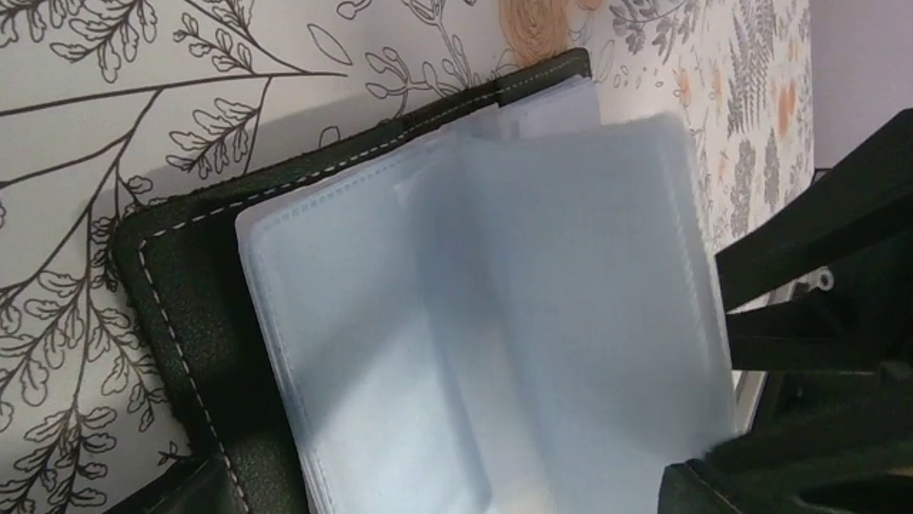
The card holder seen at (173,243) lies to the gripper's left.
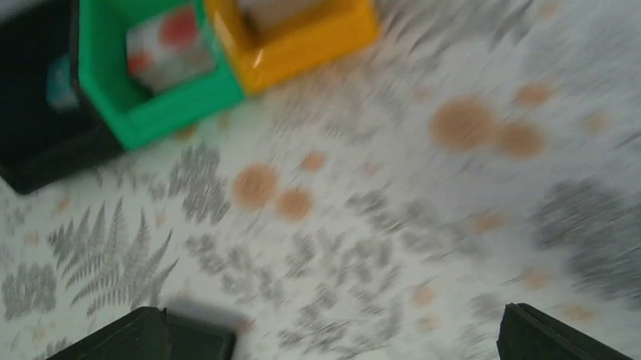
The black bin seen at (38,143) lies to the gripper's left.
